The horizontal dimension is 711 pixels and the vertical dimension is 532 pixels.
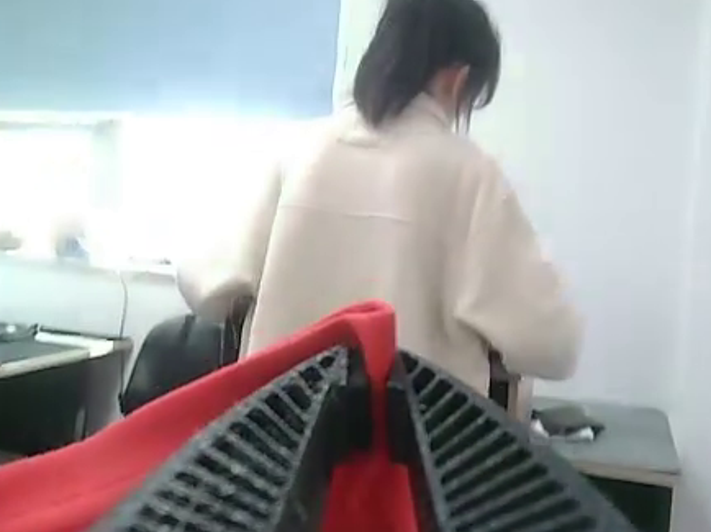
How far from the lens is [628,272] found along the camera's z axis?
70.78 inches

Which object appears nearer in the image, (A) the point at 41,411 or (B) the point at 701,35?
(B) the point at 701,35

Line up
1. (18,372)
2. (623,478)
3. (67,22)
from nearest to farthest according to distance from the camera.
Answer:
(623,478) → (18,372) → (67,22)

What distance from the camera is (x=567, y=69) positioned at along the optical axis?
6.008 feet

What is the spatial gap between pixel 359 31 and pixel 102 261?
1.207 m

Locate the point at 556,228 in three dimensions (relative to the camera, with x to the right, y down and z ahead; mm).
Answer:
(510, -95, 1859)

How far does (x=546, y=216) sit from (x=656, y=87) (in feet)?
1.352

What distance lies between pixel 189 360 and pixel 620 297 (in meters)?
1.233

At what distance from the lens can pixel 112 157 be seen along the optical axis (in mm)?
2694

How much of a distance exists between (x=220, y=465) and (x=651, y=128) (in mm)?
1860

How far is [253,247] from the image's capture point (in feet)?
3.945

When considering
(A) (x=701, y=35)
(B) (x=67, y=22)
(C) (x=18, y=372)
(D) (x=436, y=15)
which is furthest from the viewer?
(B) (x=67, y=22)

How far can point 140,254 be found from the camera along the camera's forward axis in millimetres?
2661

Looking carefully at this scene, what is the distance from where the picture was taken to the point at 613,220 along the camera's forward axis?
5.931 feet

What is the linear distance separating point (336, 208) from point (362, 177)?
0.060m

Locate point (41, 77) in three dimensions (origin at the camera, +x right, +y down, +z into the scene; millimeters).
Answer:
(-1070, -647, 2621)

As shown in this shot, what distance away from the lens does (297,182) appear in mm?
1137

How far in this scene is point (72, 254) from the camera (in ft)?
8.997

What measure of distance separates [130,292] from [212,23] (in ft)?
3.015

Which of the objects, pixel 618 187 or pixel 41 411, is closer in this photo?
pixel 618 187

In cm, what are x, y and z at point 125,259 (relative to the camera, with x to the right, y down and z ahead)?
(-77.5, -2.5, 259.5)

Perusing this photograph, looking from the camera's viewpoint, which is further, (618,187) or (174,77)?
(174,77)

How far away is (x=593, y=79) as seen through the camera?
71.26 inches
